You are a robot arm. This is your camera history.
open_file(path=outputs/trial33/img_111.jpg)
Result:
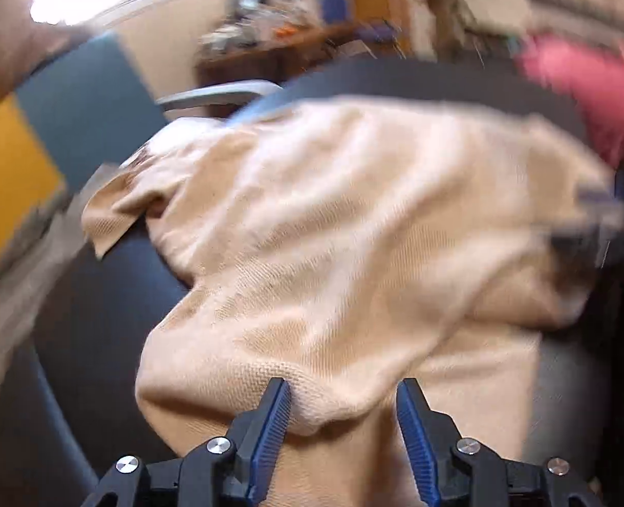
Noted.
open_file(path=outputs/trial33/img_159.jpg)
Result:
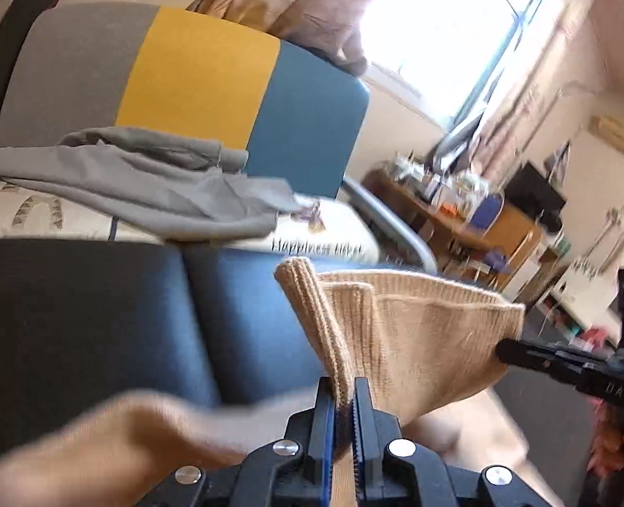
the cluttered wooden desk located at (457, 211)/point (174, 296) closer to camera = Point (174, 296).
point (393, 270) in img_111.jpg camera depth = 0.16 metres.
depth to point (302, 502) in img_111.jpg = 0.10 metres.
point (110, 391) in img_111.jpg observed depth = 0.19 metres.
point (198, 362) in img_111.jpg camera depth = 0.14 metres.
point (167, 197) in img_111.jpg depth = 0.30 metres.
